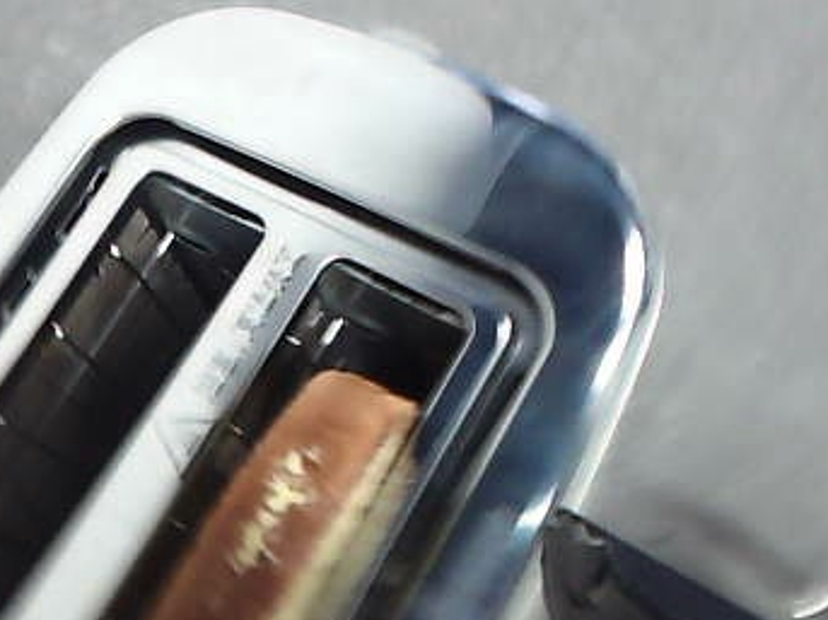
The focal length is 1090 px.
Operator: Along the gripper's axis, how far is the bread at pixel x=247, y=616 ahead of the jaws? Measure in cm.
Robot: 3.4
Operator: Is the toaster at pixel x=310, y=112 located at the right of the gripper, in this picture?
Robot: Yes.
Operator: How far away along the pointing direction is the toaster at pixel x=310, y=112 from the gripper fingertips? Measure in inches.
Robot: 6.1
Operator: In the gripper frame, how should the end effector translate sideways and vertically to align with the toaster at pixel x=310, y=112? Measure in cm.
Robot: 1.4 to the right; 2.8 up
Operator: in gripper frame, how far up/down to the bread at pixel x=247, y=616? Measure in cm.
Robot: 3.3 down
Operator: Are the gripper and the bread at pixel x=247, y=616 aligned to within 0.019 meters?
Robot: No.
